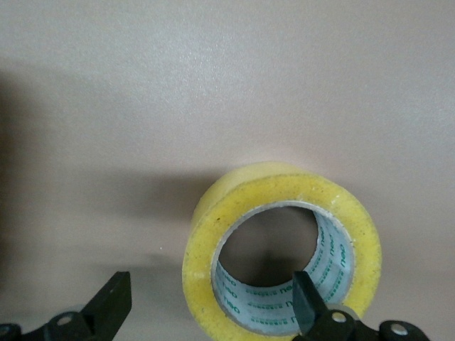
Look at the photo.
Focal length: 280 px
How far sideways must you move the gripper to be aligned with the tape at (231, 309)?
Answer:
Right: 1.1 cm
